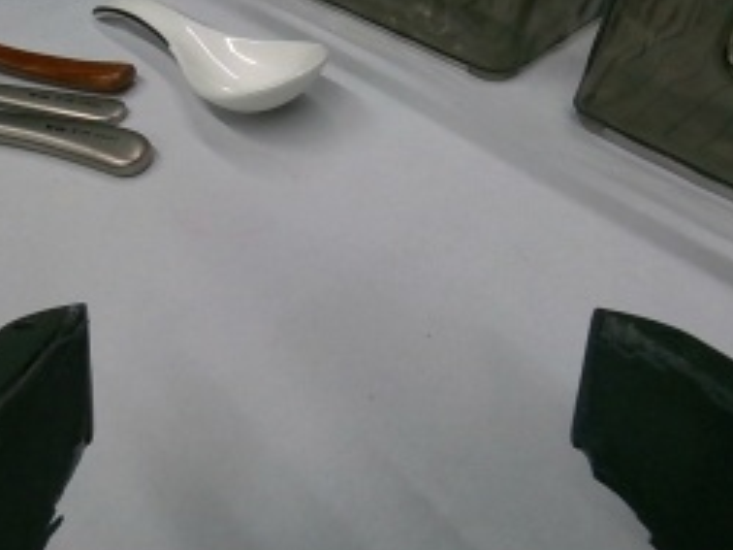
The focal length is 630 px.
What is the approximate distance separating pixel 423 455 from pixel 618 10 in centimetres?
13.6

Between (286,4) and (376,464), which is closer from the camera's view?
(376,464)

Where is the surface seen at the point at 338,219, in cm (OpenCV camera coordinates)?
(-0.9, -1.6, 18.5)

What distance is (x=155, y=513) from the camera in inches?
4.94

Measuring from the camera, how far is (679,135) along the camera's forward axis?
196 millimetres

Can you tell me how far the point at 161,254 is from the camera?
0.174 metres

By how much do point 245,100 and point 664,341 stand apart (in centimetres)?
15.5

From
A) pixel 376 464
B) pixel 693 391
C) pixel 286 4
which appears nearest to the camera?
pixel 693 391

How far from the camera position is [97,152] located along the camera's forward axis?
19.6cm

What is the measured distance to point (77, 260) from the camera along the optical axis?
0.171 metres

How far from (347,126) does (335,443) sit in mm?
116

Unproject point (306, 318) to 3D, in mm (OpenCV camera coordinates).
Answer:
(-16, 11, 161)

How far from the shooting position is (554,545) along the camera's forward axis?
0.127m

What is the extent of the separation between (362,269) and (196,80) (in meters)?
0.096

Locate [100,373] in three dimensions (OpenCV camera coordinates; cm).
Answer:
(-6.5, 2.4, 14.7)

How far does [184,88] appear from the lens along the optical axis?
228mm

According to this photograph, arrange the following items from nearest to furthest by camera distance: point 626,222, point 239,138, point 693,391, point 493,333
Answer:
point 693,391, point 493,333, point 626,222, point 239,138

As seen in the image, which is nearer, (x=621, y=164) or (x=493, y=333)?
(x=493, y=333)

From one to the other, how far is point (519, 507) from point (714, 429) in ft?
0.214

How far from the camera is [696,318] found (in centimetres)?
16.6

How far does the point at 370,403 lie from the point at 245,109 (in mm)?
111

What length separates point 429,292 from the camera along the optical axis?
168 mm

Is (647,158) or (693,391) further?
(647,158)
